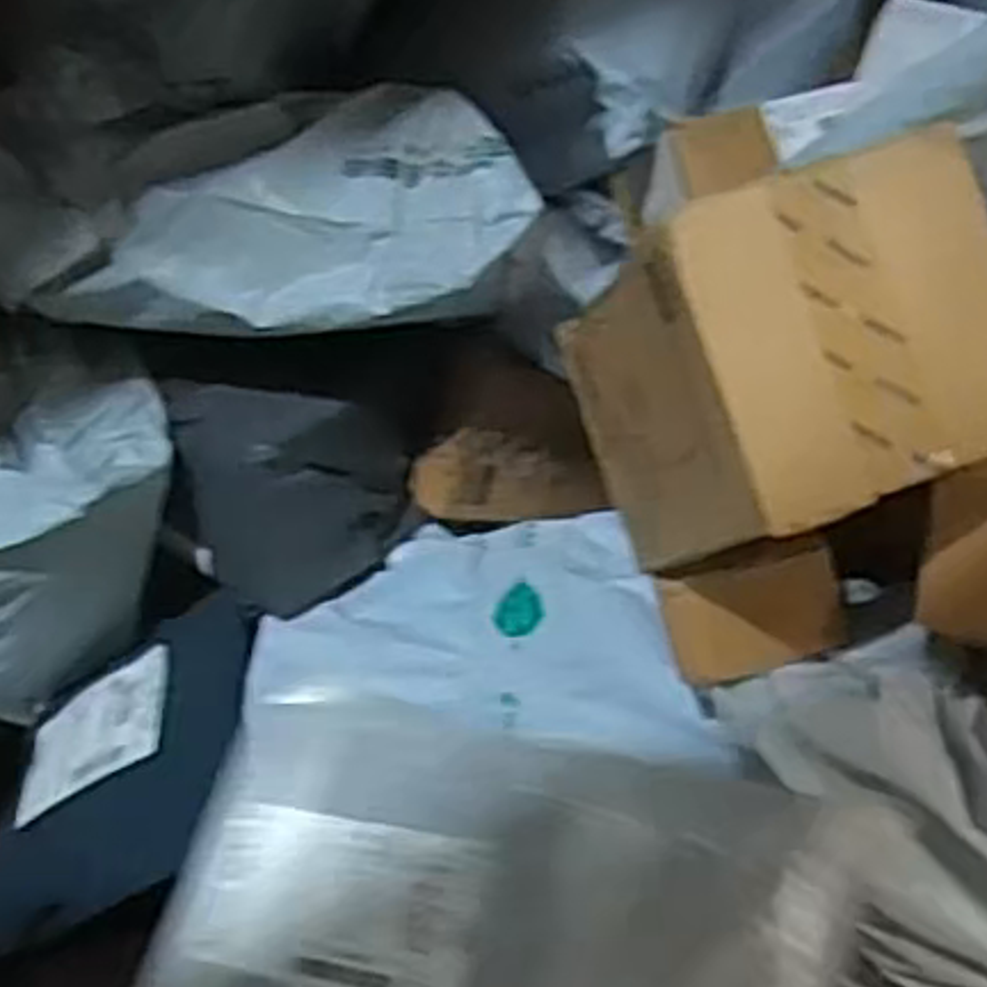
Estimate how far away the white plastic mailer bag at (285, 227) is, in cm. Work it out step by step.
Opposite edges: (35, 295), (522, 240)
Real size: about 24.5 cm
Size in the image = sqrt((522 - 35)^2 + (295 - 240)^2) = 490 px
Focal length: about 1360 px
Depth = focal length * real size / size in the image = 1360 * 24.5 / 490 = 68.0 cm
